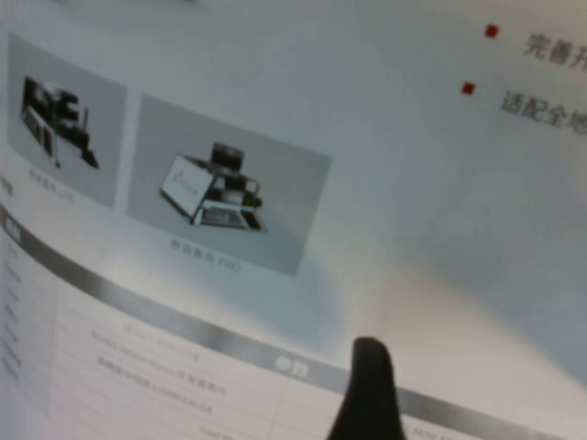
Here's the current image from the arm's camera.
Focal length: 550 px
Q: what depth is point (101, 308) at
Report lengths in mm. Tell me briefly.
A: Point (101, 308) is at a depth of 152 mm.
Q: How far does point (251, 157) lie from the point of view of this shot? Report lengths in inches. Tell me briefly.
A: Point (251, 157) sits 4.9 in from the camera.
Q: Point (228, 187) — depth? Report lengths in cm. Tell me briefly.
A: From the viewpoint of this photo, point (228, 187) is 12.8 cm away.
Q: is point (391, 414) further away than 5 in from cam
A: Nope.
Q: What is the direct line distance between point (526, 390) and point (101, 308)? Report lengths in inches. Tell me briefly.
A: Going straight from point (526, 390) to point (101, 308) covers 4.3 in.
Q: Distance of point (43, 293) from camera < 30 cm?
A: Yep.
